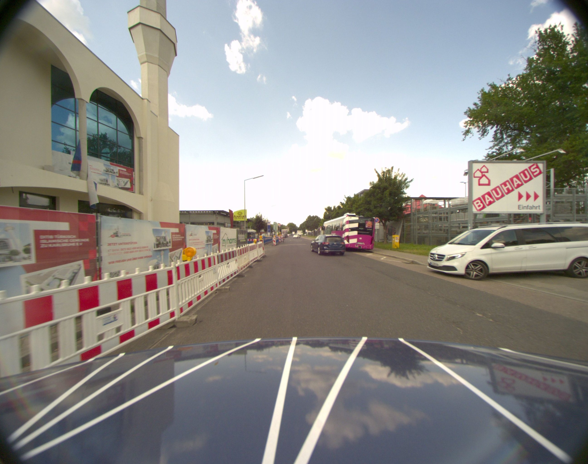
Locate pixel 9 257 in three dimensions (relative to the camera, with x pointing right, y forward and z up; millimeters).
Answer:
(-3838, 2776, -311)

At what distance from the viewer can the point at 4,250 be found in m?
2.74

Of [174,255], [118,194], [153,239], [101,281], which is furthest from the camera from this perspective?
[118,194]

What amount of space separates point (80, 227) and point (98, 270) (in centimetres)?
89

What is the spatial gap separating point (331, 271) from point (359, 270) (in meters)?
1.26

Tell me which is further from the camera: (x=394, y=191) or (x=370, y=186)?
(x=370, y=186)

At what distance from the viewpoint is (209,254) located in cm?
947

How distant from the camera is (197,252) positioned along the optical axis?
27.5 feet

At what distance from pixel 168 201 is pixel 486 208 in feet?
74.8

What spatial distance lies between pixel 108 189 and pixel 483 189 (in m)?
21.8

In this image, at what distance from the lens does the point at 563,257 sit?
687 cm

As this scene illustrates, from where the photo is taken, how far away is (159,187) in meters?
17.8

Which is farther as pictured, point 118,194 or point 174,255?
point 118,194

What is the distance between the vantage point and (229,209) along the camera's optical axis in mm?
30968

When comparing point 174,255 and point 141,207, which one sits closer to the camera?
point 174,255

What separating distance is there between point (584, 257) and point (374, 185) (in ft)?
66.3

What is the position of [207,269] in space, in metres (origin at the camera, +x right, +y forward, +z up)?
(-2.22, 5.24, -0.89)

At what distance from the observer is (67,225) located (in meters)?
3.54

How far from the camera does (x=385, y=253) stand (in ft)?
54.9

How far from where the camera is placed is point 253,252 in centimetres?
1131

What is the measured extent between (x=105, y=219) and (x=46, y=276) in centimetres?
1840

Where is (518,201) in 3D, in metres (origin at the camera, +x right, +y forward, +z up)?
(12.49, 11.54, 1.86)

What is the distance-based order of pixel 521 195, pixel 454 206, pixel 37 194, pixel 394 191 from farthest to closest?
1. pixel 394 191
2. pixel 454 206
3. pixel 521 195
4. pixel 37 194
